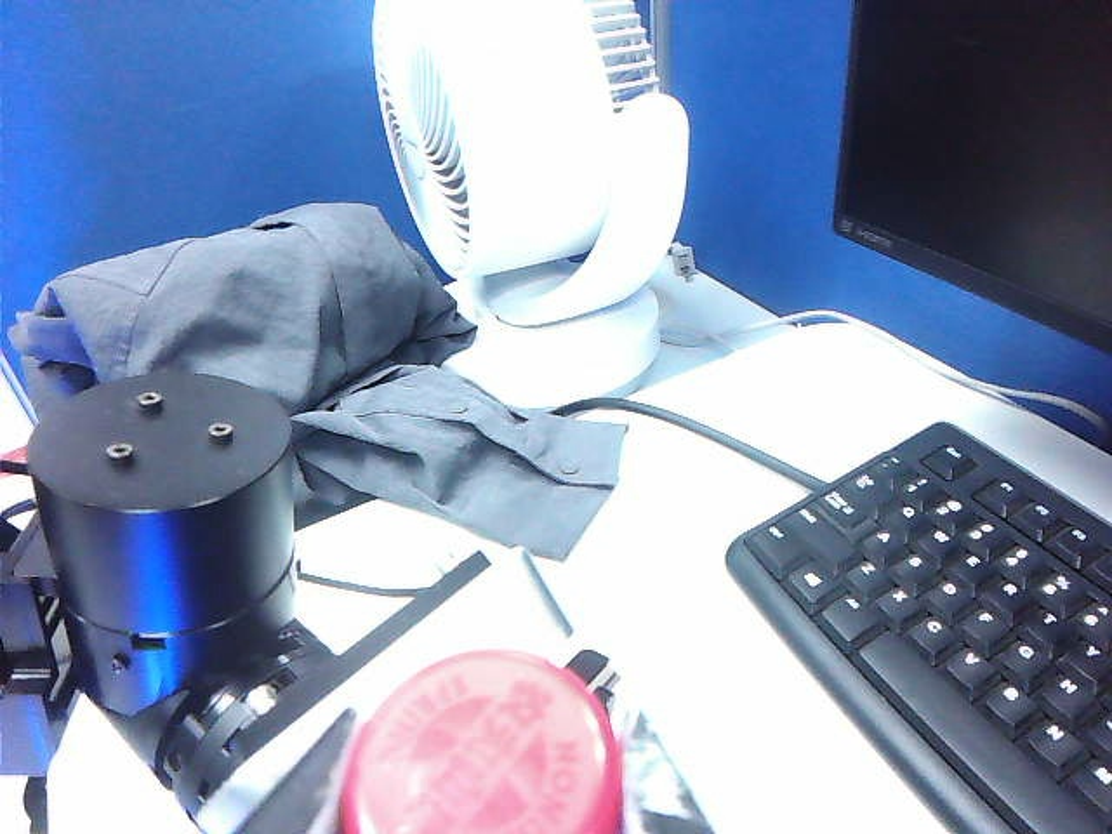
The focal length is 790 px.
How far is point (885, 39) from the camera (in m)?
0.332
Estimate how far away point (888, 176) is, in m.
0.361
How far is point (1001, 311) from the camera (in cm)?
49.8
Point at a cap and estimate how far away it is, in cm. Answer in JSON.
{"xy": [480, 744], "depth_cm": 8.3}
